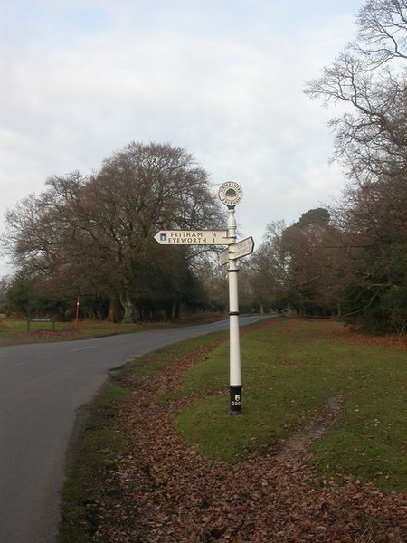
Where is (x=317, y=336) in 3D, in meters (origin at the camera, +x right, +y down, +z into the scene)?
(6.44, 3.67, 30.33)

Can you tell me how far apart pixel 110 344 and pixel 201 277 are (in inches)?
1572

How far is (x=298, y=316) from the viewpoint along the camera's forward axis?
77562 millimetres

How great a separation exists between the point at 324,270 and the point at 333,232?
2239 mm

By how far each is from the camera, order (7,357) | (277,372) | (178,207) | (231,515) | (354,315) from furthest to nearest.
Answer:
(178,207) → (354,315) → (7,357) → (277,372) → (231,515)

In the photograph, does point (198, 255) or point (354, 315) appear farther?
point (198, 255)

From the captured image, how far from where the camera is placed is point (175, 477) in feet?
21.7

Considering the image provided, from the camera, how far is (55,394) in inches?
484

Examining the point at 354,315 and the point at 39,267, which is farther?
the point at 39,267

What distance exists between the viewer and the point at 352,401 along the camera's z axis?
32.2 feet

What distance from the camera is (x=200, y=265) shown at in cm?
5400

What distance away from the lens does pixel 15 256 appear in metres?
48.1

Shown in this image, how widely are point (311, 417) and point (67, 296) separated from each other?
40574 mm

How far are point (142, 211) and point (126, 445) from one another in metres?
38.6

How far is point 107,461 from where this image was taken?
7297 mm

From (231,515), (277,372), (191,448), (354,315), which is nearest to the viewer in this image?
(231,515)

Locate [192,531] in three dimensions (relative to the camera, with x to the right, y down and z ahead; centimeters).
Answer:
(-10, 240, 493)

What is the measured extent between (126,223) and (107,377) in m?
32.2

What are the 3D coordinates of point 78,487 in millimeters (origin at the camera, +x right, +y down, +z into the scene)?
(-1435, 2472, 6121)

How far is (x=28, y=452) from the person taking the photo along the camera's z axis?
739cm

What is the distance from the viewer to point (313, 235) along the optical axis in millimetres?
50375

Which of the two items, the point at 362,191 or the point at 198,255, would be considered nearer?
the point at 362,191

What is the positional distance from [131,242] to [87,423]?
36961 millimetres
